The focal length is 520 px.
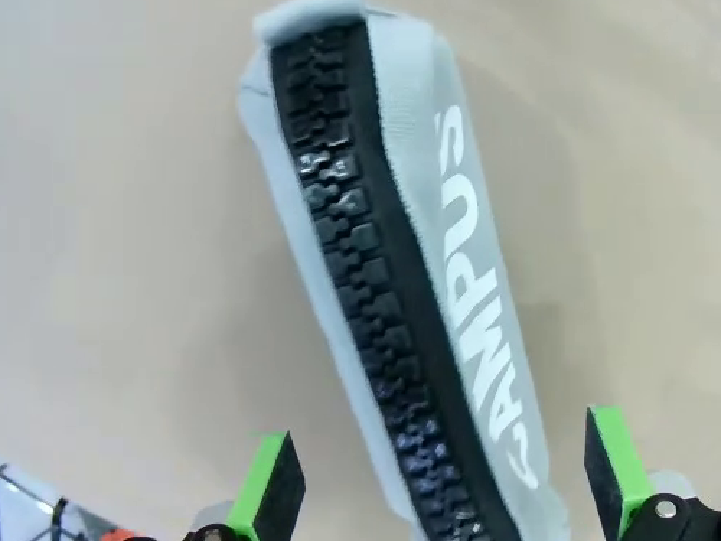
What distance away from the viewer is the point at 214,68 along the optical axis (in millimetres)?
196

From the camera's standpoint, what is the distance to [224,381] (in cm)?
23.4

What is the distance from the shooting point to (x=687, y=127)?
7.49 inches

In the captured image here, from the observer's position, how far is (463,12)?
185 millimetres

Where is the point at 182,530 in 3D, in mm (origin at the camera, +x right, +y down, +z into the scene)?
(-104, 146, 263)

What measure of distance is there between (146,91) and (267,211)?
0.074 m

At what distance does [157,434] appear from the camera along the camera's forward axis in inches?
9.65

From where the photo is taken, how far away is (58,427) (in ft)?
0.817

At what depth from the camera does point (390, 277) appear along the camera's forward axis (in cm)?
11.7

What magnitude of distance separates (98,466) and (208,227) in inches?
6.16

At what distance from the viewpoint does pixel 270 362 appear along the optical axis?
230 mm

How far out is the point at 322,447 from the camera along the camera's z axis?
9.48 inches

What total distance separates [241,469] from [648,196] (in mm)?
231

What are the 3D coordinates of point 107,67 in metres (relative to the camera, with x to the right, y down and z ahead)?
(-0.110, -0.088, 0.197)

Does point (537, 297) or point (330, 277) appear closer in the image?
point (330, 277)

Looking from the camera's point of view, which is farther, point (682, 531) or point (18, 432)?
point (18, 432)

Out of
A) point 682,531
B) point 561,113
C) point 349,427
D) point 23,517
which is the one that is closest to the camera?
point 682,531

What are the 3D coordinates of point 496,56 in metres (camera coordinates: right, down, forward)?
(0.052, -0.084, 0.189)

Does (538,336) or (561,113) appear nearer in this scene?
(561,113)

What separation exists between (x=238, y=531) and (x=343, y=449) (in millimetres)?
145

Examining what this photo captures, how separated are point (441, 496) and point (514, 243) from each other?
0.370 ft

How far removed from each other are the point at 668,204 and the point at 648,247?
21mm

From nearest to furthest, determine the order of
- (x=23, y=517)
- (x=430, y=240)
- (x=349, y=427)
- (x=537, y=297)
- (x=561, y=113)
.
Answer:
(x=430, y=240)
(x=561, y=113)
(x=537, y=297)
(x=349, y=427)
(x=23, y=517)
